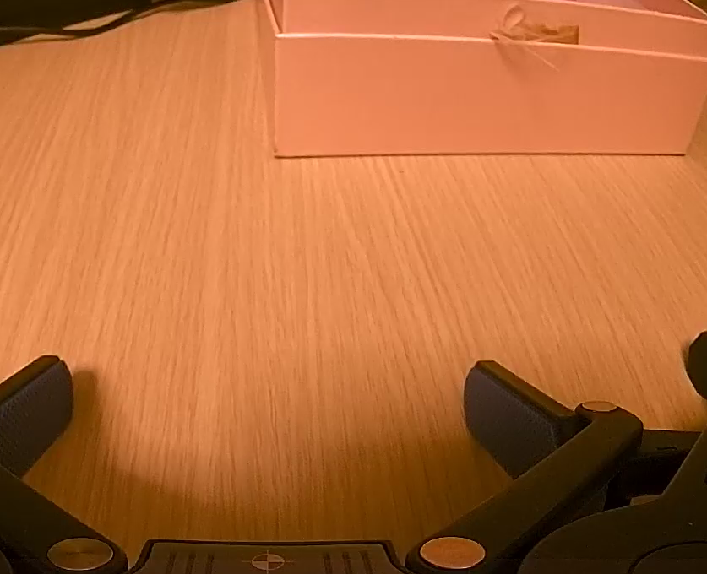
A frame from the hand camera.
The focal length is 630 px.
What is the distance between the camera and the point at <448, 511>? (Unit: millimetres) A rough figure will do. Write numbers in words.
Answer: one hundred forty-four millimetres
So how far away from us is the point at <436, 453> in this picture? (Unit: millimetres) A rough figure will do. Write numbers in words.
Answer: one hundred fifty-five millimetres
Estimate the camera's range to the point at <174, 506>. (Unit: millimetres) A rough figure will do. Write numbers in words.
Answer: one hundred thirty-seven millimetres
